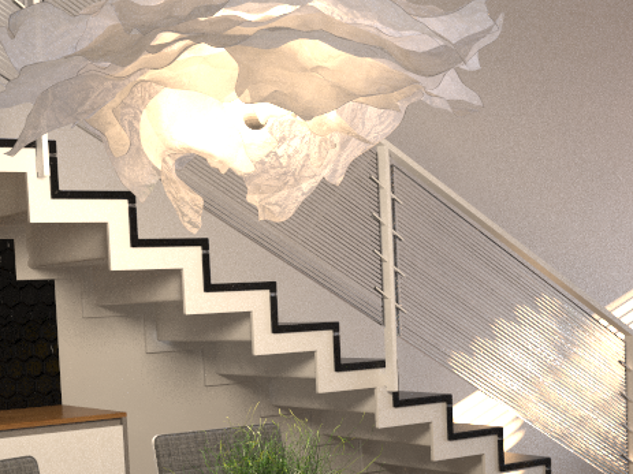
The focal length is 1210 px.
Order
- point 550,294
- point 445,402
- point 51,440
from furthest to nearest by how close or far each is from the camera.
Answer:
1. point 550,294
2. point 445,402
3. point 51,440

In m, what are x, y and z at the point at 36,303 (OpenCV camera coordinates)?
(-1.17, 0.28, 5.02)

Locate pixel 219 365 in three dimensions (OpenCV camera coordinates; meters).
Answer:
(-0.44, 0.58, 5.47)

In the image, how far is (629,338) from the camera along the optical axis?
5.79 metres

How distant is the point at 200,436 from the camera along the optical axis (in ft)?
11.5

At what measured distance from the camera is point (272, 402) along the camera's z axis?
222 inches

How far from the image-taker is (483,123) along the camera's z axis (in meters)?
6.61

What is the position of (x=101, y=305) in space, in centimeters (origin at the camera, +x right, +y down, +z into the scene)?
(-93, 29, 519)

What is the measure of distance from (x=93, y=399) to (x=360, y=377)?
1180 mm

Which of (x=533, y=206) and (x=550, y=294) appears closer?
(x=550, y=294)

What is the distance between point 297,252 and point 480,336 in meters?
1.02

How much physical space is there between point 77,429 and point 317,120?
229 centimetres

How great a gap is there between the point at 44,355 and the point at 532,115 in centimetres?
316

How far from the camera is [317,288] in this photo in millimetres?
5905

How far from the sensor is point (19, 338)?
16.3 ft

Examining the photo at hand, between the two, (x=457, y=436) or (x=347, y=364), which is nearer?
(x=347, y=364)

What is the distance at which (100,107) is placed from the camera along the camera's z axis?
9.21 ft

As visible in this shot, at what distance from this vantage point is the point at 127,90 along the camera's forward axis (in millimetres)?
2430

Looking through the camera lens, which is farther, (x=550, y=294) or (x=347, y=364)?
(x=550, y=294)

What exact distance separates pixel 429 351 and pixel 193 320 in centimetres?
100

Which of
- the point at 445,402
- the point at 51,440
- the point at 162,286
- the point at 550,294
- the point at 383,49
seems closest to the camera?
the point at 383,49

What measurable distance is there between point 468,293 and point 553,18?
2374 mm

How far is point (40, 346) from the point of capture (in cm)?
502
